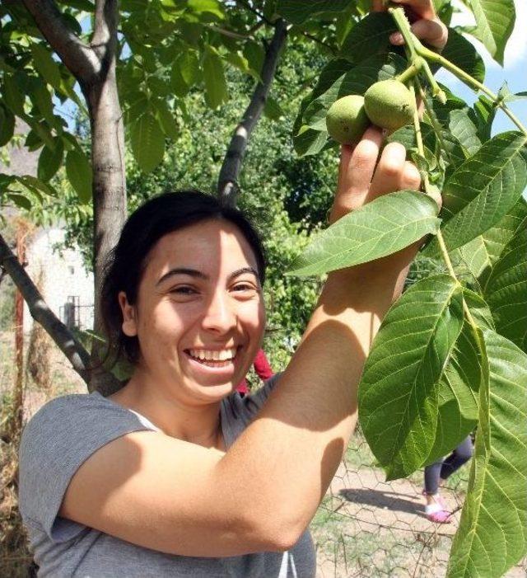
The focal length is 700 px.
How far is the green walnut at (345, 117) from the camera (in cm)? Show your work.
Opposite edges: (347, 95), (347, 145)
Real span ≈ 6.7 cm
Span in pixels = 145 - 95 = 50 px
Depth = focal length · real span / span in pixels = 700 · 6.7 / 50 = 93.8 cm
